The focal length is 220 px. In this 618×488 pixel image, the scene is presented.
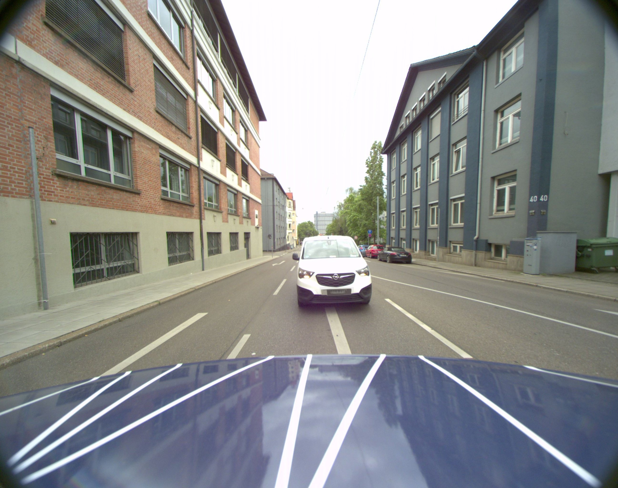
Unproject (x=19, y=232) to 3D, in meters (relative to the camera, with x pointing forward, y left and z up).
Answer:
(4.83, 6.48, 0.30)

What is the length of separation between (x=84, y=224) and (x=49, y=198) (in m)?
1.00

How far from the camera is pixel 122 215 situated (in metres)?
7.53

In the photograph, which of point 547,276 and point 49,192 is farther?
point 547,276

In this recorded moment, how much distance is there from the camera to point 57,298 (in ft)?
18.2

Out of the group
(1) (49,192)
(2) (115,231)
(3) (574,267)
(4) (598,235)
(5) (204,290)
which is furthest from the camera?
(4) (598,235)

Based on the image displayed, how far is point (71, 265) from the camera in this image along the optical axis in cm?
600

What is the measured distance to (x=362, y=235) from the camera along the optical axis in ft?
154

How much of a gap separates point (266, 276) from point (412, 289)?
7369 mm

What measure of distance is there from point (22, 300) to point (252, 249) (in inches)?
761

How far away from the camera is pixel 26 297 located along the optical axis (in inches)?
195

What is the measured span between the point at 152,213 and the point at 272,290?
19.7 ft

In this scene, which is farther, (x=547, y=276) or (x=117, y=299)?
(x=547, y=276)

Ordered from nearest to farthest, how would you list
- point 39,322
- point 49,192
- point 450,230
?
point 39,322 → point 49,192 → point 450,230

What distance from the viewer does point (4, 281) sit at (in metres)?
4.58

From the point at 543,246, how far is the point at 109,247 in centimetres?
1735

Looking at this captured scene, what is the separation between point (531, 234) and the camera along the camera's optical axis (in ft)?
33.2

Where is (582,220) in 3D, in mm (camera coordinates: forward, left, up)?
(9955, -12480, 1190)

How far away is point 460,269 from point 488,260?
4.82ft

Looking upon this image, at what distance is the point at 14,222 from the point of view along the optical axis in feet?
15.5

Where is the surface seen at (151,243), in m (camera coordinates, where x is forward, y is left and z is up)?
(8.83, 6.45, 0.10)

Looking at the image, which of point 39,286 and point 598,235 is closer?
point 39,286

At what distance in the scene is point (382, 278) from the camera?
10114 millimetres
